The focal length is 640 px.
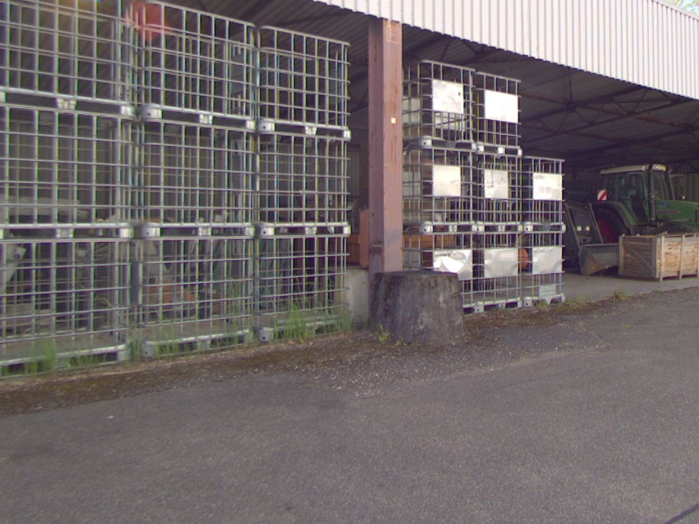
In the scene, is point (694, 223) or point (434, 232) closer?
point (434, 232)

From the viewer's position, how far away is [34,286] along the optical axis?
6.99 metres

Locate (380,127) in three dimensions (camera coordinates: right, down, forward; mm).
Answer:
(419, -1731, 8404)

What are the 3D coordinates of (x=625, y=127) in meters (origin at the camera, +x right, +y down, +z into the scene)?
(10.86, -5.08, 23.56)

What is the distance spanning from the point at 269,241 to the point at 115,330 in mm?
2123

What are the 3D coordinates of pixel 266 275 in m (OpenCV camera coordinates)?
(-1.07, 0.16, 8.75)

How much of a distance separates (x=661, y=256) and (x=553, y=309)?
5288mm

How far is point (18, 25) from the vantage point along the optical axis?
22.2ft

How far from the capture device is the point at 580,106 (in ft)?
66.1

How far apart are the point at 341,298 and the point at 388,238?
3.28ft

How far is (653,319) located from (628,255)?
5.82 meters

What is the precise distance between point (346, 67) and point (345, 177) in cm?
133

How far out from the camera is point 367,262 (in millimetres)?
8515

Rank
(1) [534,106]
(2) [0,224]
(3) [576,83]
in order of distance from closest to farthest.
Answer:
(2) [0,224], (3) [576,83], (1) [534,106]

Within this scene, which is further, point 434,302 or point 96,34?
point 434,302

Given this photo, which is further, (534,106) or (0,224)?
(534,106)

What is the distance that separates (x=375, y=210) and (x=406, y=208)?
2.09 feet

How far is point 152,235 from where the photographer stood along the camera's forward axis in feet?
25.1

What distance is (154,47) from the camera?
6.50 metres

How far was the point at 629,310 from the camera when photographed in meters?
9.34

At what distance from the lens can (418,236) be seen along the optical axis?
10518 millimetres

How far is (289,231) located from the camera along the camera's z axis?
356 inches

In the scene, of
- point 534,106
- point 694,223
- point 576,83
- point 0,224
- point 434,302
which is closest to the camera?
point 0,224
